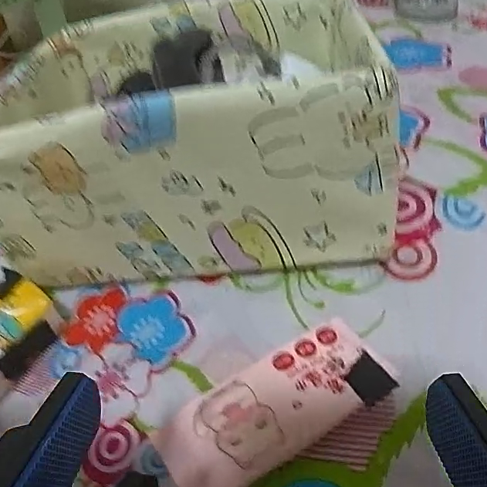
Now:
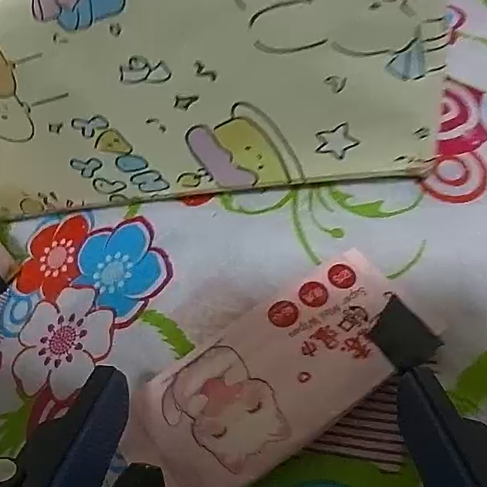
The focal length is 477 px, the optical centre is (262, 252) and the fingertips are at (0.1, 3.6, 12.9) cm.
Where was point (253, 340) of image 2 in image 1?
[261, 379]
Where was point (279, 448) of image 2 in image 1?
[279, 453]
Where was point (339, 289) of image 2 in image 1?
[324, 345]
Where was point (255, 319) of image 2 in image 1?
[262, 365]
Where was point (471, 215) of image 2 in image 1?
[421, 290]
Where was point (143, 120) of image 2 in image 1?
[177, 218]
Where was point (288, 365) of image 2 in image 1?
[286, 396]
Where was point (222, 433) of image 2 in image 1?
[237, 442]
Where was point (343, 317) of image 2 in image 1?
[326, 365]
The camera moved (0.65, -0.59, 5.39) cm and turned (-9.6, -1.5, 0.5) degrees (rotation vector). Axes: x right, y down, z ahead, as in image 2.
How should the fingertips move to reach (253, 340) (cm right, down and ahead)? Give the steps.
In image 1: (261, 379)
Lens distortion: too large to triangulate
Depth by eye ~ 12.8 cm
Right of the camera = (x - centre x) * depth / focal length = (253 - 262) * 12.8 / 477 = -0.2 cm
Down from the camera = (y - centre y) * depth / focal length = (340 - 252) * 12.8 / 477 = 2.4 cm
Offset = (right, down, depth) - fingertips = (-0.2, 2.4, 12.8) - (0.1, 3.6, 12.9) = (-0.3, -1.2, -0.1) cm
If I closed now, would that point be between the fingertips? maybe
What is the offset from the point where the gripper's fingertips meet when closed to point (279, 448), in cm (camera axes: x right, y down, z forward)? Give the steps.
In image 1: (279, 453)
Lens distortion: large, but it mostly cancels out here
With the camera's turn undone = (279, 453) rotated by (9.6, 1.5, -0.5) degrees = (292, 364)
Disparity in y = 364 - 448 = -84 px
Pixels from centre = 364 - 252 = 112 px
Depth = (focal length * move down - pixels from centre * move ahead) / disparity = (477 * (-0.59) - 112 * 5.39) / (-84) = (-281.43 - 603.68) / (-84) = -885.11 / (-84) = 10.5 cm
Right of the camera ~ 0.4 cm
Down from the camera ~ 4.6 cm
Offset = (right, down, depth) - fingertips = (0.4, 4.6, 10.5) - (0.1, 3.6, 12.9) = (0.3, 1.0, -2.4) cm
If I closed now, would that point be between the fingertips? maybe
